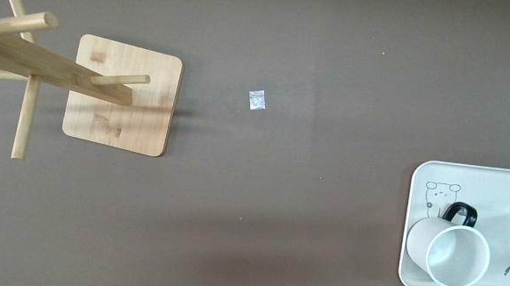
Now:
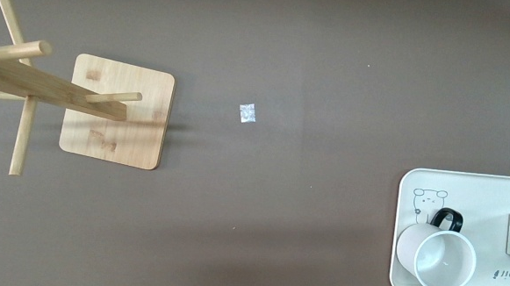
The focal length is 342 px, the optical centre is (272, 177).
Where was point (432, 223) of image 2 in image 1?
[444, 217]
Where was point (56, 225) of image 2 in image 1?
[59, 211]
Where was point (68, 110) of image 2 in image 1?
[71, 93]
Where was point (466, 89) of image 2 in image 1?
[484, 80]
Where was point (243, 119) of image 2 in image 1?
[252, 106]
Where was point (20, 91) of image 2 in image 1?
[23, 70]
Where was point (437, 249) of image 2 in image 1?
[448, 244]
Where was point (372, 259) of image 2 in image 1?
[381, 252]
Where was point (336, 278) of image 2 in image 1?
[344, 271]
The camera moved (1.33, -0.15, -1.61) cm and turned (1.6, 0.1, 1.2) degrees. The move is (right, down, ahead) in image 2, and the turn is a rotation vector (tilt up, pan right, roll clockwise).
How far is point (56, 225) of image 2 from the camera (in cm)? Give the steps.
Match in image 1: (59, 211)
Lens distortion: small
Corrected for the turn = (59, 211) rotated by (-1.6, -0.1, -1.2) degrees = (58, 225)
Disparity in x = 58 - 56 = 2 px, too small to triangulate
Depth by eye ≈ 56.5 cm
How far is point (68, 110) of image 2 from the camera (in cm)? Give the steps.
Match in image 1: (71, 93)
Lens distortion: small
Corrected for the turn = (71, 93) rotated by (-1.6, -0.1, -1.2) degrees = (70, 107)
Disparity in y = 107 - 110 = -3 px, too small to triangulate
Depth by eye ≈ 55.0 cm
